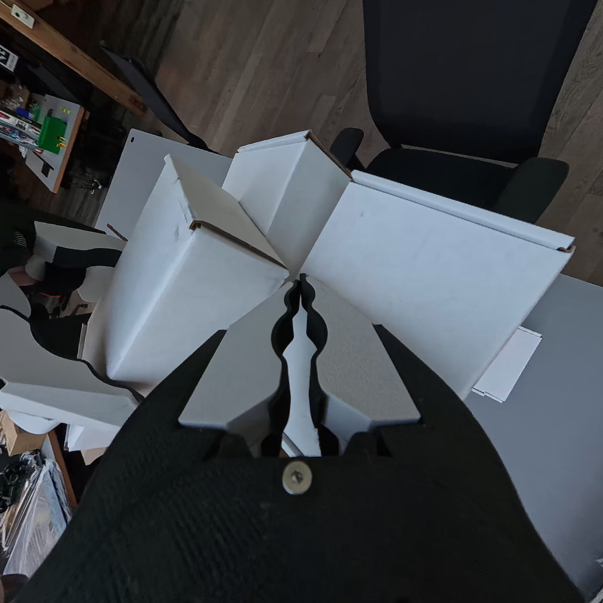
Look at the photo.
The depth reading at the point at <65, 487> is 127.9 centimeters.
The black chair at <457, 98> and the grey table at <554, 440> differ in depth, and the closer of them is the grey table.
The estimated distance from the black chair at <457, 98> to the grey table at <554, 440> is 81.2 centimeters.
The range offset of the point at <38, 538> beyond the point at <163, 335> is 115.4 centimeters.
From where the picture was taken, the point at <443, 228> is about 10.7 centimeters away.
